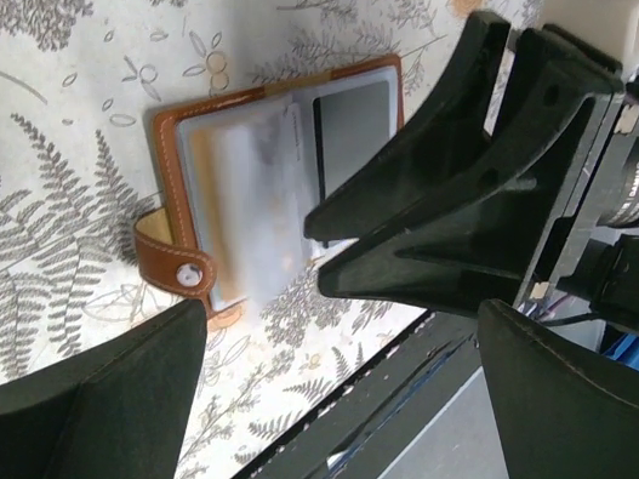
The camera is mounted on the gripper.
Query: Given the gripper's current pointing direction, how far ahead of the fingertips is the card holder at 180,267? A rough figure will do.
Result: Around 4 centimeters.
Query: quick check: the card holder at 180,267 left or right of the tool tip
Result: Left.
